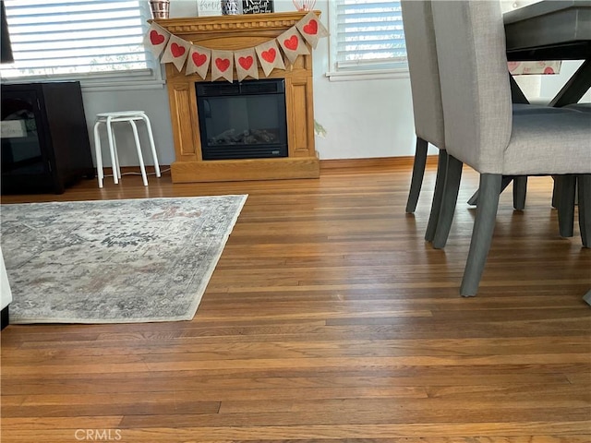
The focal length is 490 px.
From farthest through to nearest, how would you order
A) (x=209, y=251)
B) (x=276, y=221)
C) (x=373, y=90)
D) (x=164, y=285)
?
(x=373, y=90) → (x=276, y=221) → (x=209, y=251) → (x=164, y=285)

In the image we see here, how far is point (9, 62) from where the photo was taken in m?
3.40

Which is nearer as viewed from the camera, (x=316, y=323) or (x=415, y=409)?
(x=415, y=409)

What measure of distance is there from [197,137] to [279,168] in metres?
0.60

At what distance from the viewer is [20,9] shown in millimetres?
3527

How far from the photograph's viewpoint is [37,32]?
3574mm

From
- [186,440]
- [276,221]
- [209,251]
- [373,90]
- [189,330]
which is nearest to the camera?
[186,440]

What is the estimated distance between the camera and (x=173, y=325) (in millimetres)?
1471

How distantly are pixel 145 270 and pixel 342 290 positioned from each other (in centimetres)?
77

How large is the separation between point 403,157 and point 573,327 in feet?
7.93

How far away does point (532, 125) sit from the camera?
1.46 m

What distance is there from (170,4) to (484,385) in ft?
10.7

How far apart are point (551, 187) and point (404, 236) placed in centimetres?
119

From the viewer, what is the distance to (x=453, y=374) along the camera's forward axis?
1.18 metres

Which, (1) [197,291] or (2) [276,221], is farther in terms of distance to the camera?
(2) [276,221]

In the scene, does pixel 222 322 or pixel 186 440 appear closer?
pixel 186 440

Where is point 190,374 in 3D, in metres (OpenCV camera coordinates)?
(-0.26, 0.38, 1.23)

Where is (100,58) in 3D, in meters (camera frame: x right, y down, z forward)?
(-1.44, -1.20, 3.61)

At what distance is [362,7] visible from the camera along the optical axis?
3.44m

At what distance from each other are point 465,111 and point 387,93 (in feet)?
6.98

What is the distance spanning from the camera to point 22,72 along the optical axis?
3666mm

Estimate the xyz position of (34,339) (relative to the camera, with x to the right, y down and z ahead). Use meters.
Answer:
(-0.77, 0.35, 1.44)

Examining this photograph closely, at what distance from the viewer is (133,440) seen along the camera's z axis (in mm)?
1015
